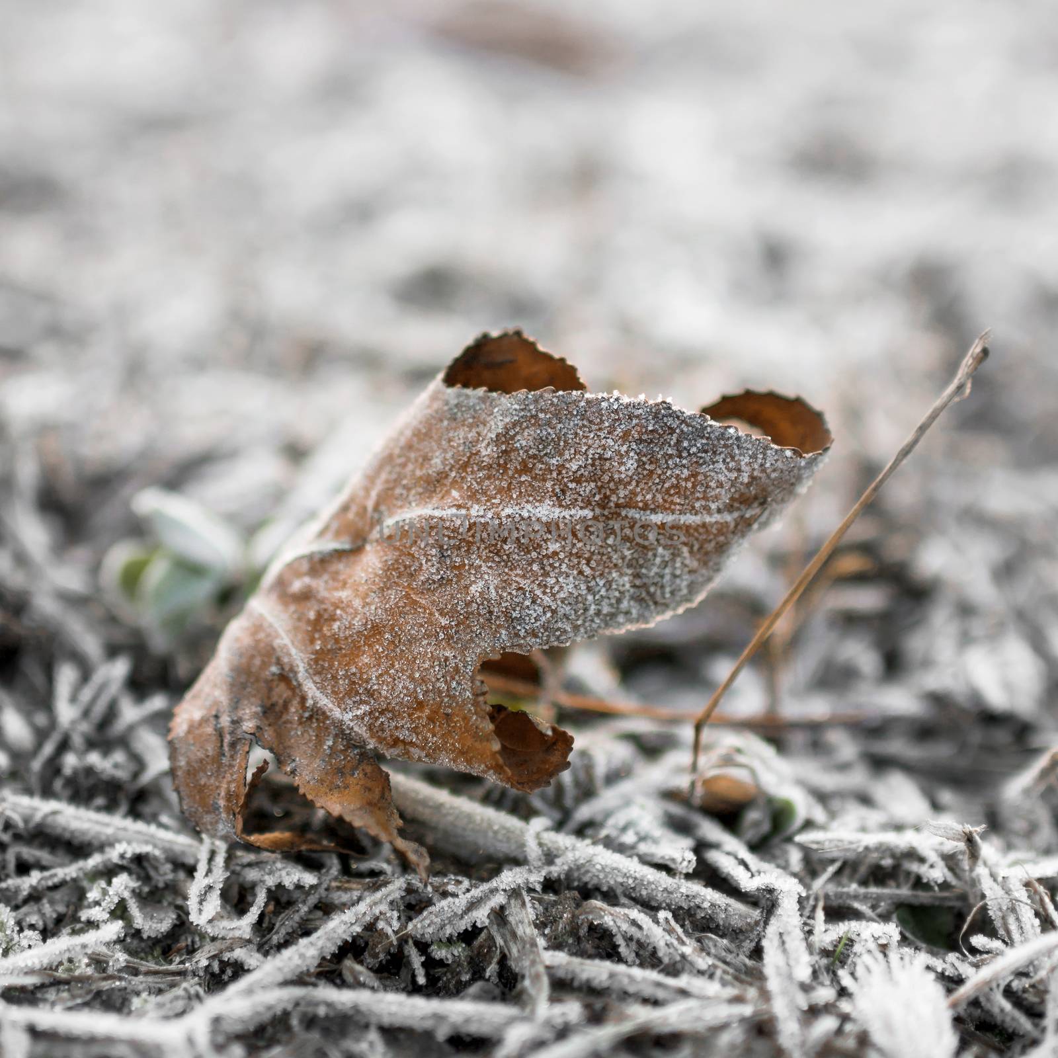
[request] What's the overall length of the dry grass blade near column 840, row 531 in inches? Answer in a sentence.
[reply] Physically, the dry grass blade near column 840, row 531 is about 1.6 inches in length.
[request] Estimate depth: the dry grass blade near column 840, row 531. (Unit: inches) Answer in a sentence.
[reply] Along the camera's viewing axis, the dry grass blade near column 840, row 531 is 3.9 inches out.
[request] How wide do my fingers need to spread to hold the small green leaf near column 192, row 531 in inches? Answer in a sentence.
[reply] To fit around the small green leaf near column 192, row 531, the fingers should spread 0.2 inches.
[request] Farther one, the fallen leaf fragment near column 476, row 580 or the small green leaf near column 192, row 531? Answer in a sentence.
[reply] Checking the fallen leaf fragment near column 476, row 580 against the small green leaf near column 192, row 531, the farther from the camera turns out to be the small green leaf.
